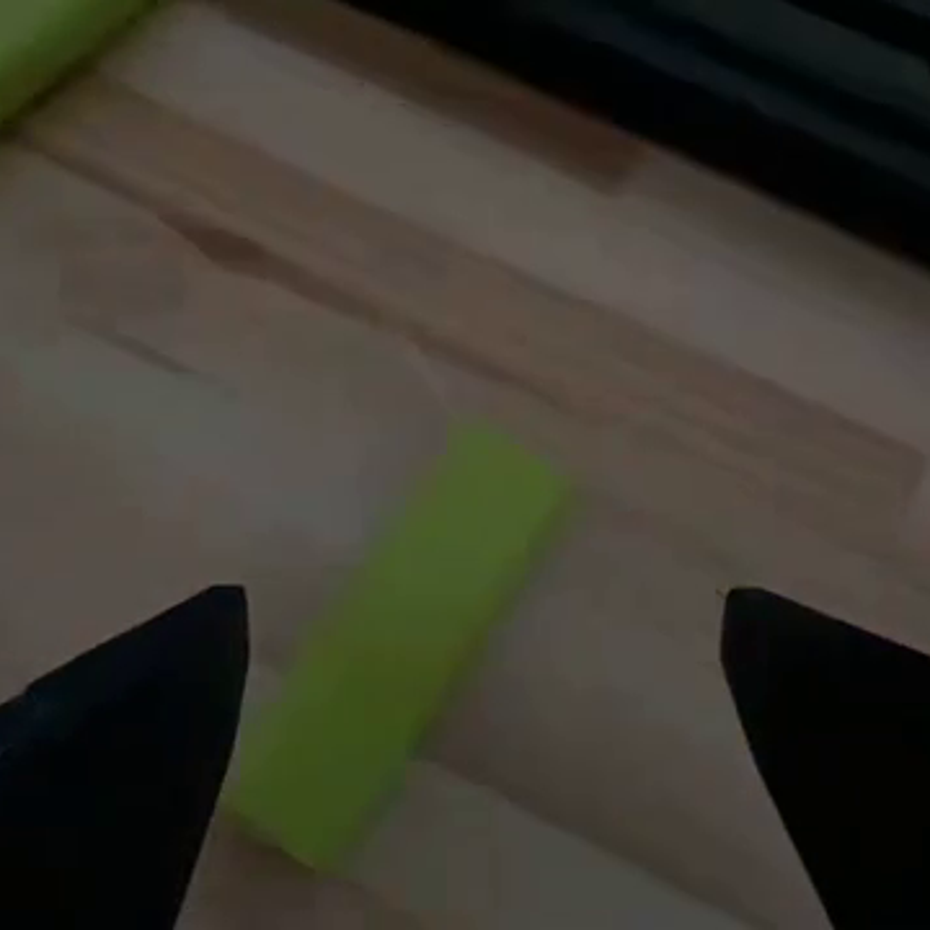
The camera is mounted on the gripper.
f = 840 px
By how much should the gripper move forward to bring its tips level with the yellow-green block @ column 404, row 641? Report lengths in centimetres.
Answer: Roughly 2.2 centimetres.
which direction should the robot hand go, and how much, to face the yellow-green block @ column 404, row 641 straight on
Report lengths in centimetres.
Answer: Left by 1.2 centimetres / down by 1.8 centimetres.
